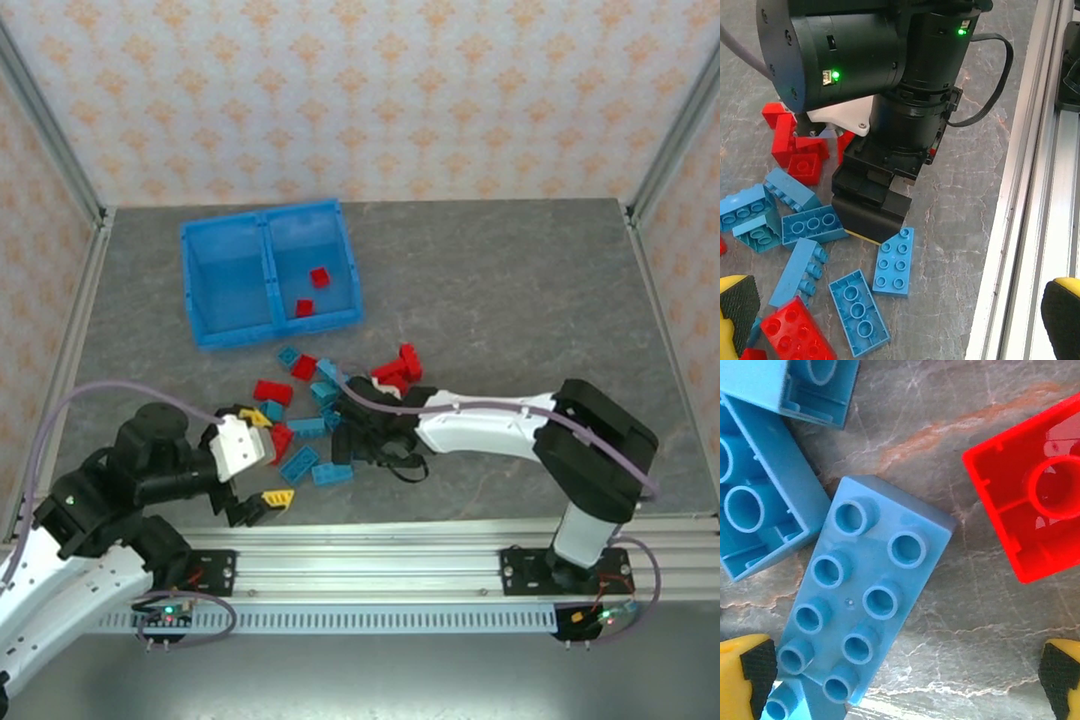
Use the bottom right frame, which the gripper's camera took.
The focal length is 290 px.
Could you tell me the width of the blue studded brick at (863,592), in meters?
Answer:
about 0.030 meters
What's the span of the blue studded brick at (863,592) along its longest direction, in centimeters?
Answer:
about 6.5 centimeters
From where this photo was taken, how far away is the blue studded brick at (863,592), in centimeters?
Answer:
about 8.1 centimeters
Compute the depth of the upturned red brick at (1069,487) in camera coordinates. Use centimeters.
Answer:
about 7.5 centimeters
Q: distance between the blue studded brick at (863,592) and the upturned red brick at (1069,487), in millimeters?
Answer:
about 61 millimeters
